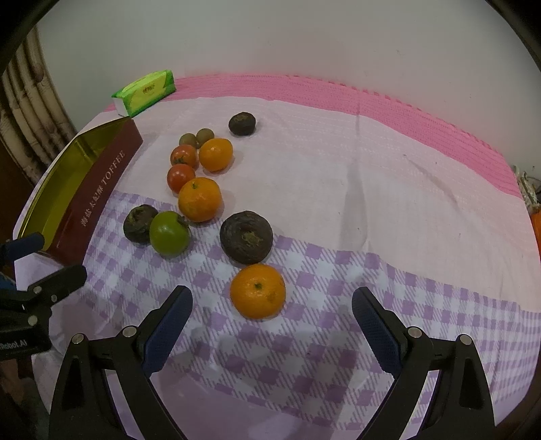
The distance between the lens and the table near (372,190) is 19.9 cm.
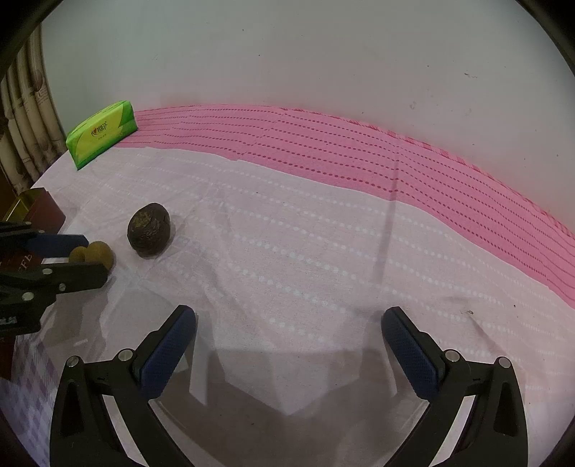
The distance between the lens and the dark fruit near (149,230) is 12.3 cm.
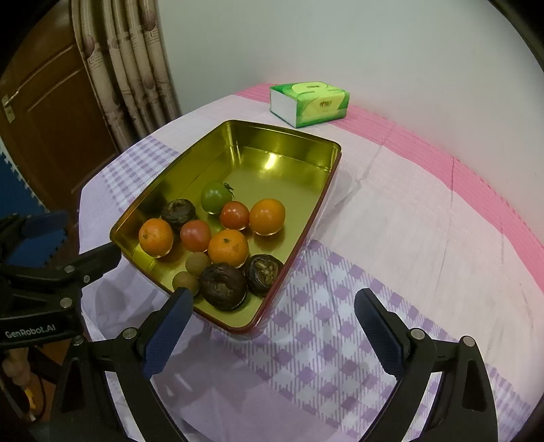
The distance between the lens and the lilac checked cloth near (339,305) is 17.4 cm.
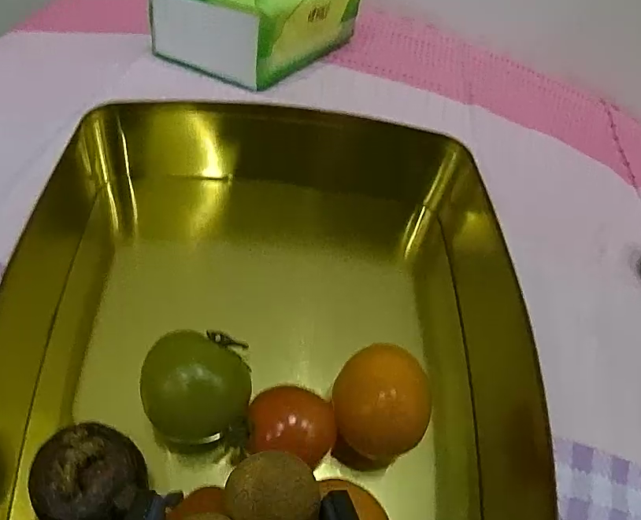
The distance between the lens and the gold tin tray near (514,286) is 16.6 cm.
